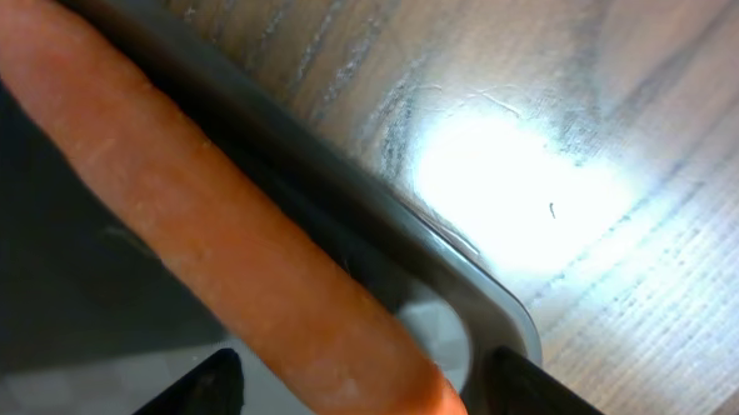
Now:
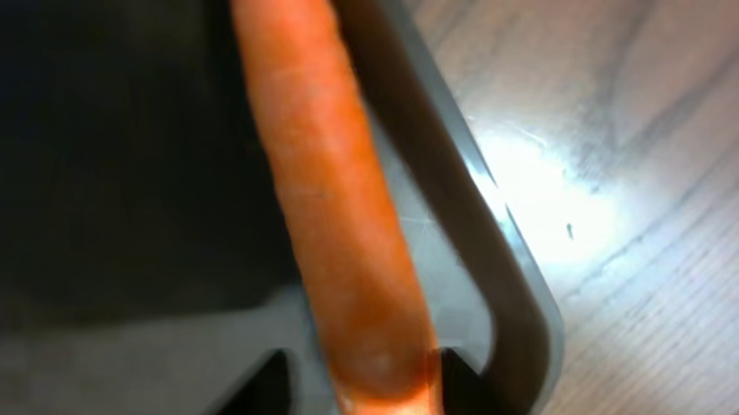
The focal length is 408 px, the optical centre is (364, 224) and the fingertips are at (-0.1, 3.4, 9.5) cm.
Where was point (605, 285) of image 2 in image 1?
[592, 269]
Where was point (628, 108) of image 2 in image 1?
[611, 71]
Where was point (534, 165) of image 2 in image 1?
[512, 139]
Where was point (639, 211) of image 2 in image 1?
[625, 188]
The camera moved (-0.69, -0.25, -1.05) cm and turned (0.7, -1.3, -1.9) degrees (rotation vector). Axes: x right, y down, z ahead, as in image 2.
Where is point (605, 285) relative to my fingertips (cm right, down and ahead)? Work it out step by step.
Same point in image 1: (592, 269)
Lens distortion: small
Corrected for the turn = (592, 269) rotated by (-0.7, 1.3, 1.9) degrees = (603, 282)
Shift in y = 282 - 285 = -3 px, too small to triangulate
Depth ≈ 12.6 cm
Right of the camera = (x - centre x) · depth / focal length = (605 - 364) · 12.6 / 408 = 7.4 cm
Down from the camera = (y - centre y) · depth / focal length = (285 - 224) · 12.6 / 408 = 1.9 cm
Offset = (right, down, depth) - fingertips = (7.4, 1.9, 12.6) - (-0.1, 3.4, 9.5) = (7.5, -1.5, 3.1) cm
Would the fingertips close on that exact spot? no
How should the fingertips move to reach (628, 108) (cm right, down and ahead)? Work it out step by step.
Same point in image 1: (611, 71)
Lens distortion: small
Corrected for the turn = (611, 71) rotated by (-0.7, 1.3, 1.9) degrees = (628, 83)
Shift in y = 83 - 108 = -25 px
Pixels from centre = 83 - 224 = -141 px
Depth = (focal length · move down - pixels from centre · move ahead) / shift = (408 · (-0.25) - (-141) · (-1.05)) / (-25) = (-102 - 148.05) / (-25) = -250.05 / (-25) = 10.0 cm
Right of the camera = (x - centre x) · depth / focal length = (628 - 364) · 10.0 / 408 = 6.5 cm
Down from the camera = (y - centre y) · depth / focal length = (108 - 224) · 10.0 / 408 = -2.8 cm
Offset = (right, down, depth) - fingertips = (6.5, -2.8, 10.0) - (-0.1, 3.4, 9.5) = (6.6, -6.2, 0.5) cm
Would the fingertips close on that exact spot? no
